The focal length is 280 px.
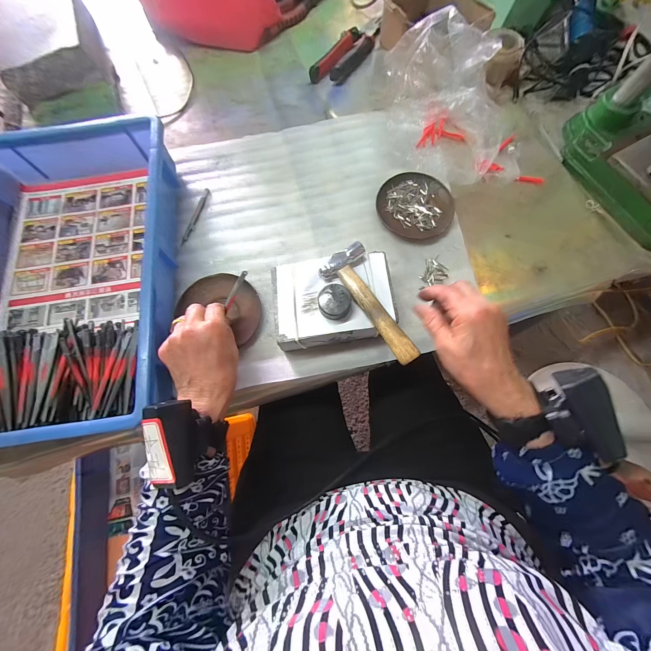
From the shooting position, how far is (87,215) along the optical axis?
0.444 meters

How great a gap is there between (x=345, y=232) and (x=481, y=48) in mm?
329

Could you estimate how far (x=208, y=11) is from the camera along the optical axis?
0.511 metres

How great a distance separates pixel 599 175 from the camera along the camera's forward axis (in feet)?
1.426

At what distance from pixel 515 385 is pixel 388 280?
16.8cm

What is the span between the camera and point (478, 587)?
0.187 meters

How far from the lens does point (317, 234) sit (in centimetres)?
42.6

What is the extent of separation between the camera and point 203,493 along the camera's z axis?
0.872ft

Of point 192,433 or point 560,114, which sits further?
point 560,114

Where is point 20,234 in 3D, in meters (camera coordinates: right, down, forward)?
(-0.473, -0.141, 0.428)

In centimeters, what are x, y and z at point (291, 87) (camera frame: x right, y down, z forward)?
(-6.3, -44.5, 51.5)

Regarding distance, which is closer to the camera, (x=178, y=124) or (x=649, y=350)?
(x=178, y=124)

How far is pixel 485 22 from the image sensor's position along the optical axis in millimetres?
461

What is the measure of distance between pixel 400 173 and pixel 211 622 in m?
0.585

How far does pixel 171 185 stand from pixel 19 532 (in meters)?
1.149

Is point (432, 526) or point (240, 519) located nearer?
point (432, 526)

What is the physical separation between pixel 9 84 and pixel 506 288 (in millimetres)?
892

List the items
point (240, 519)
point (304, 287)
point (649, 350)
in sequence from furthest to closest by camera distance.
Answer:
1. point (649, 350)
2. point (240, 519)
3. point (304, 287)

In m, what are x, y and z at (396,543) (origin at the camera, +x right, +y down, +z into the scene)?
(0.061, 0.189, 0.239)

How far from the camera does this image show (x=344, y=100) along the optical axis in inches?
19.65

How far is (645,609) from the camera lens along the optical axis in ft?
0.655

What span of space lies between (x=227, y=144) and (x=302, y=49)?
276mm

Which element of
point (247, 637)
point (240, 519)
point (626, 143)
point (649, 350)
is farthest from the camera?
point (649, 350)
